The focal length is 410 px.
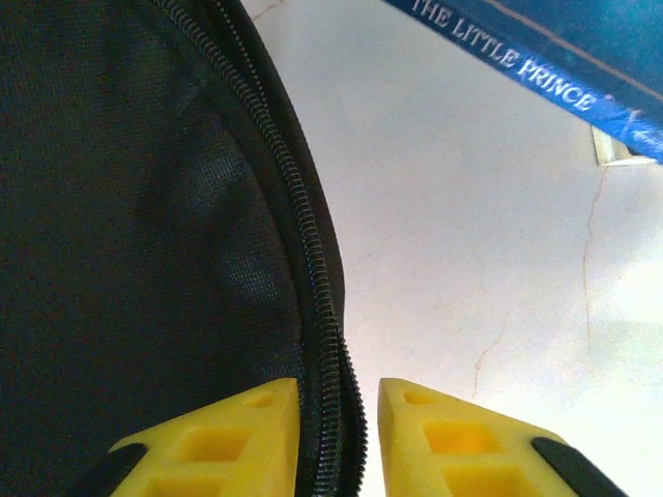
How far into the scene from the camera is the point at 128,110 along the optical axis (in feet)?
0.495

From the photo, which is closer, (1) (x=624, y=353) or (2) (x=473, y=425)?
(2) (x=473, y=425)

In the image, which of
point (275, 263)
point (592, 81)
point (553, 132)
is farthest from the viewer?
point (553, 132)

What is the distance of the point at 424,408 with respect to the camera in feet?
0.244

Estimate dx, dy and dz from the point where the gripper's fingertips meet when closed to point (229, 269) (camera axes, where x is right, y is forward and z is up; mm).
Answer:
(-39, 54, 26)

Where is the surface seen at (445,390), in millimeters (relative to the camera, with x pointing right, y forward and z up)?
(60, 213, -76)

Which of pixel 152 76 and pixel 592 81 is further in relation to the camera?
pixel 152 76

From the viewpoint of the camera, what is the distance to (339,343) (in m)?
0.104

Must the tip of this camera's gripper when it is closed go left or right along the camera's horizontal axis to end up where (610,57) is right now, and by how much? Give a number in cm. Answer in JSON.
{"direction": "right", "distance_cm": 5.9}

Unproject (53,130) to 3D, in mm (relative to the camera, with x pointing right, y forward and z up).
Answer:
(-98, 142, 41)

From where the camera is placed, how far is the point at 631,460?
0.922 feet

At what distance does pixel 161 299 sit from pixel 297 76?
117mm

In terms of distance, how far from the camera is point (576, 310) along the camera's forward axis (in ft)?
0.880

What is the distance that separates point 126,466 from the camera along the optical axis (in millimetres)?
59

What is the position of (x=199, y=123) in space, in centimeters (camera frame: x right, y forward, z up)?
(-4.8, 14.7, 4.4)

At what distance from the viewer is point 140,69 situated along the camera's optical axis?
148 mm

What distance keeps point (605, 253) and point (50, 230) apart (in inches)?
12.94

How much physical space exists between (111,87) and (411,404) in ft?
0.492

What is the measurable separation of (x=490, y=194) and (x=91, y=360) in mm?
216

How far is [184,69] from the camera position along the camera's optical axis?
0.462 feet

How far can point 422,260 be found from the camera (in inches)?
8.40

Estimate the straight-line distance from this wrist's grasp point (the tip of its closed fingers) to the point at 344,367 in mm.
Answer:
10

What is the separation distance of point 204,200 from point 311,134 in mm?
65

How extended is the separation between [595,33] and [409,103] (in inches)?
5.36

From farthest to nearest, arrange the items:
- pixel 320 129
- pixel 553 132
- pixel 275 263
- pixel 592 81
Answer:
pixel 553 132 > pixel 320 129 > pixel 275 263 > pixel 592 81

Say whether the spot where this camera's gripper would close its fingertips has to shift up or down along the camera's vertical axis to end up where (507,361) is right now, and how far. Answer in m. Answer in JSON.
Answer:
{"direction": "down", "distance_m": 0.032}

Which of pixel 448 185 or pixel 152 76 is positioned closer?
pixel 152 76
